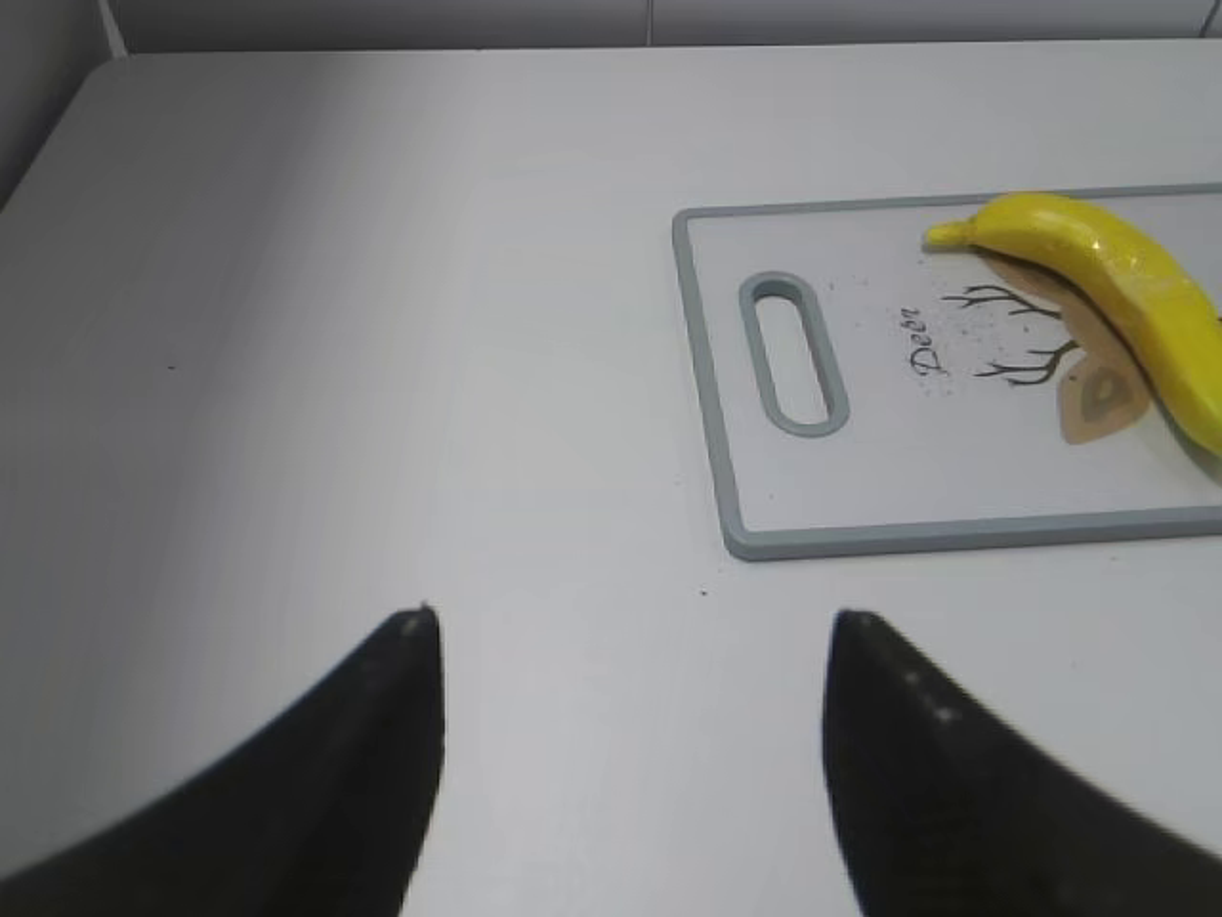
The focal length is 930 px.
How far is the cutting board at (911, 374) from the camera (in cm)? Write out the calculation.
True size ≈ 20.9 cm
Edges: (698, 386), (1132, 362)
Apparent size = √((1132 − 698)² + (386 − 362)²) = 435 px
Depth = focal length × true size / apparent size = 930 × 20.9 / 435 = 44.7 cm
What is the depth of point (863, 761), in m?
0.113
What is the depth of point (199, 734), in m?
0.343
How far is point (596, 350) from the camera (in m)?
0.470
